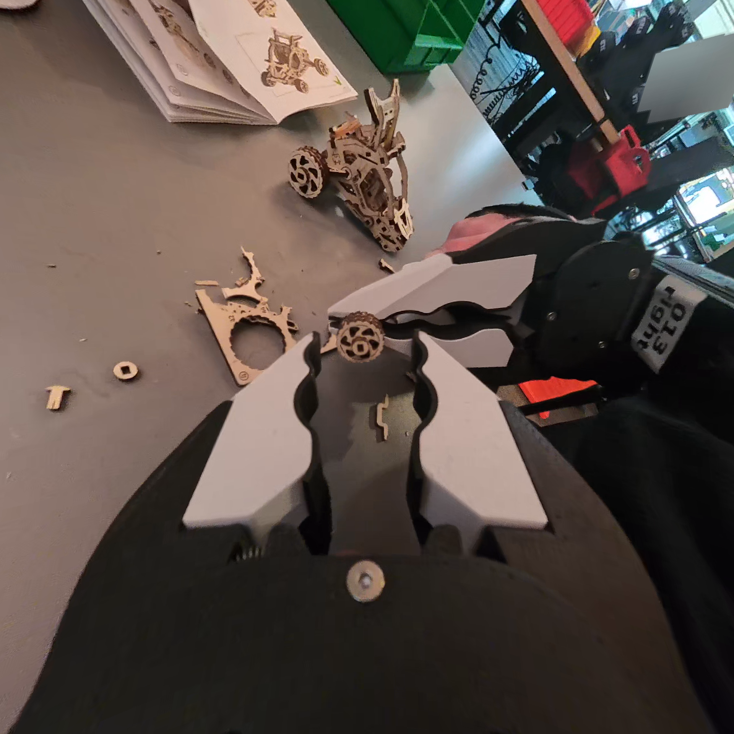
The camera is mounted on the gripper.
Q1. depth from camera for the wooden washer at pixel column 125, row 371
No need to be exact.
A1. ~14 cm.

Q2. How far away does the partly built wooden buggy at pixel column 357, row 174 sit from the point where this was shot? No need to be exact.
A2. ~24 cm.

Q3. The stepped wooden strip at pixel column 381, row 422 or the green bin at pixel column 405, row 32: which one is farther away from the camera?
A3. The green bin.

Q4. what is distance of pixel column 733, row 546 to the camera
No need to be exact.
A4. ~14 cm.

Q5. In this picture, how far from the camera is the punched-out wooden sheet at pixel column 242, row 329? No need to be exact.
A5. ~18 cm.

